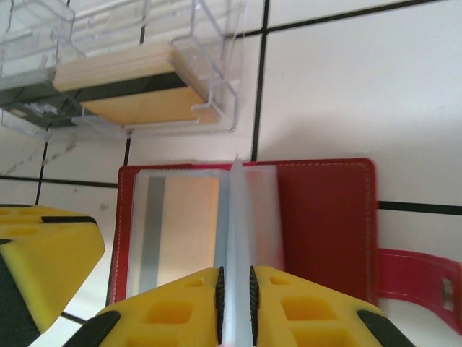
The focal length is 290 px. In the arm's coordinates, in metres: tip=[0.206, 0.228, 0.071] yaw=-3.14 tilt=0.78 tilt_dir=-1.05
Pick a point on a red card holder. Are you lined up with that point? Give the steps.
Red card holder: at (325, 223)
Where the gripper would land, going straight down: (288, 263)
Gap right in the image ~ 0.020 m
Gap up in the image ~ 0.019 m
Image right, in the arm's axes = (cos(yaw), sin(yaw)) = (cos(-3.14), sin(-3.14)) = (-1.000, -0.002)
Image up, in the arm's axes = (-sin(yaw), cos(yaw)) = (0.002, -1.000)
Move = gap right * image right + gap up * image up = 0.020 * (-1.000, -0.002) + 0.019 * (0.002, -1.000) = (-0.020, -0.019) m
New position = tip + move = (0.206, 0.228) + (-0.020, -0.019) = (0.186, 0.209) m
Length of the move = sqrt((-0.020)**2 + (-0.019)**2) = 0.028 m
Lined up (within 0.02 m)? 0.028 >= 0.02, so no
